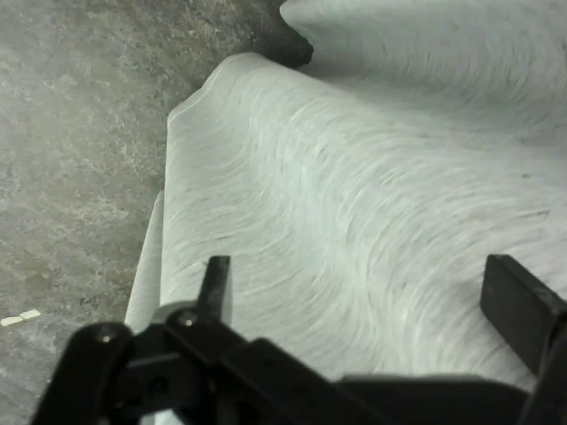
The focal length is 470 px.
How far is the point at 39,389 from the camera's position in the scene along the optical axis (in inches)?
64.41

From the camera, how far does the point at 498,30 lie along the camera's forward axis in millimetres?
455

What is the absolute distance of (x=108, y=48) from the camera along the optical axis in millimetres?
1293

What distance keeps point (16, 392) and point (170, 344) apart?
187.6cm

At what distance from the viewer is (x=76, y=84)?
1.312m

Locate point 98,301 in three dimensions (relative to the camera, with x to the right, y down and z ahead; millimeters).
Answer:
(-622, 301, 1552)

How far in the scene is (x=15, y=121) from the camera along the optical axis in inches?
51.96

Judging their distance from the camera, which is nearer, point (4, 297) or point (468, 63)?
point (468, 63)

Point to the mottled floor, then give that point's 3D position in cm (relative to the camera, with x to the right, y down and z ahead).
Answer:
(14,128), at (-77.9, -24.5, 132.5)

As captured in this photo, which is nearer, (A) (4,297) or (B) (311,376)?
(B) (311,376)

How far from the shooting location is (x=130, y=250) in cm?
150.7

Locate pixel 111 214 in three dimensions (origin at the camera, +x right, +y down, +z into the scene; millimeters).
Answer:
(-546, 5, 1458)

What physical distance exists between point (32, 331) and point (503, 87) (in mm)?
1610

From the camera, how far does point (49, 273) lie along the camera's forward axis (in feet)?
4.904

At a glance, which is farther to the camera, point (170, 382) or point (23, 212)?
point (23, 212)

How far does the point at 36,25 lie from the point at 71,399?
1.420m

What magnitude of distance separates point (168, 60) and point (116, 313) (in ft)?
2.803

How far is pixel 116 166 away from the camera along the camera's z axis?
141.1cm
